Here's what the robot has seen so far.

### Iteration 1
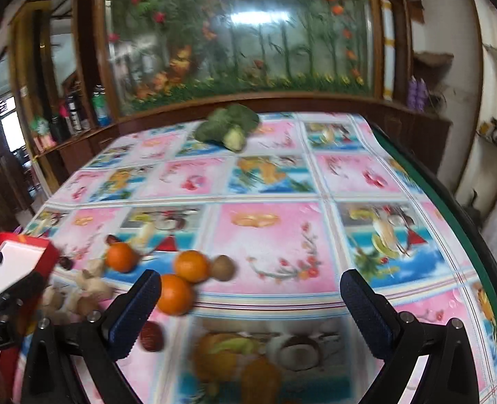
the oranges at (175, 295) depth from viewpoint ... 13.7 cm
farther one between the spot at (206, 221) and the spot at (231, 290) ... The spot at (206, 221)
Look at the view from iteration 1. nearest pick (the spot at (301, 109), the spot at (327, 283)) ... The spot at (327, 283)

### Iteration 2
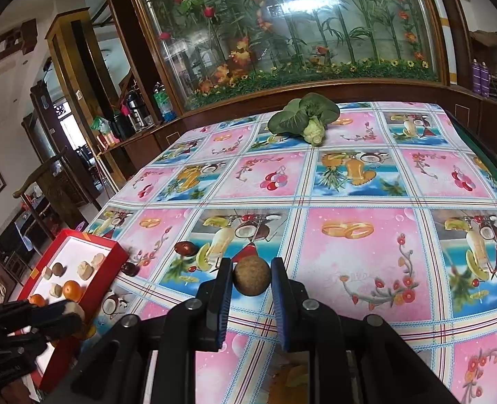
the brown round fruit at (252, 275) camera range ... 10.5 cm
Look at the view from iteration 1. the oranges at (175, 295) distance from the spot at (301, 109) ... 116.3 cm
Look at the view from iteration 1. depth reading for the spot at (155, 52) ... 97.0 cm
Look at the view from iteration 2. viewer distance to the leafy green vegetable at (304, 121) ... 32.9 cm
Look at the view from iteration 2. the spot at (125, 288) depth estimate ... 20.7 cm
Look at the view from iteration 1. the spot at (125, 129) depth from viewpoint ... 120.1 cm
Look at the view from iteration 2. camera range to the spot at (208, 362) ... 12.3 cm
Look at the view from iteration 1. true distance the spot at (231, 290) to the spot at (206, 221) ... 9.6 cm
